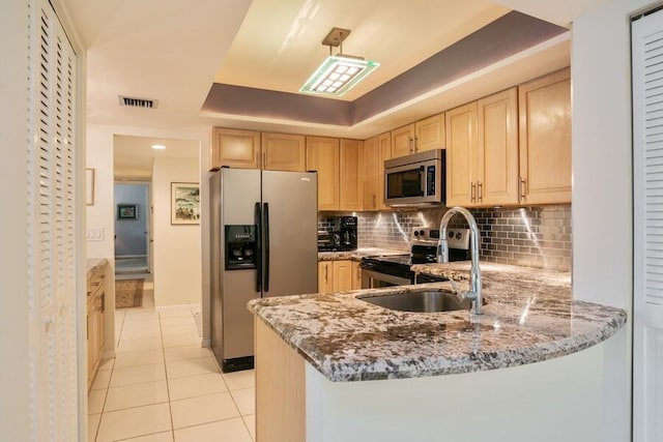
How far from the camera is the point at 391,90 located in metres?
3.49

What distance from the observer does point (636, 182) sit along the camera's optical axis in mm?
1409

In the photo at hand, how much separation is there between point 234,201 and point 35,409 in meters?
2.30

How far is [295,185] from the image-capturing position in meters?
3.56

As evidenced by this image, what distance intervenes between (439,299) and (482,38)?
1803 millimetres

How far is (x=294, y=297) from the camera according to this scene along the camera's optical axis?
64.2 inches

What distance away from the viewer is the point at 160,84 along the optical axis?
102 inches

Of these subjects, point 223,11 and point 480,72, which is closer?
point 223,11

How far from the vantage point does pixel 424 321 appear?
4.01ft

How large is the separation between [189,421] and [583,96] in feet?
8.99

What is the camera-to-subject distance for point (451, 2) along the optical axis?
2.28 metres

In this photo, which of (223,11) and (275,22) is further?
(275,22)

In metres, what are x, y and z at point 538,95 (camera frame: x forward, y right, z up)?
(2.47, 1.30, 0.79)

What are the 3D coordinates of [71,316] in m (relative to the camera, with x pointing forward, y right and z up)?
(1.76, -1.17, -0.43)

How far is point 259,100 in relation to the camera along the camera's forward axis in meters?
3.66

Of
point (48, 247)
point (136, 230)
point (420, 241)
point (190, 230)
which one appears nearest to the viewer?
point (48, 247)

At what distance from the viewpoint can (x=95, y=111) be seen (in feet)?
10.3

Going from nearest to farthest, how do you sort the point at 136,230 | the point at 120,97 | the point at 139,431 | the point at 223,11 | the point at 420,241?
the point at 223,11
the point at 139,431
the point at 120,97
the point at 420,241
the point at 136,230

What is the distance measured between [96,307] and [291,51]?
2519mm

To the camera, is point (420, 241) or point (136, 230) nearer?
point (420, 241)

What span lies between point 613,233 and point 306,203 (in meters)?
2.50

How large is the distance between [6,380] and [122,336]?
3.68m

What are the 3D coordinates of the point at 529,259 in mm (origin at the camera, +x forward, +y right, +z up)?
(2850, 1441, -278)
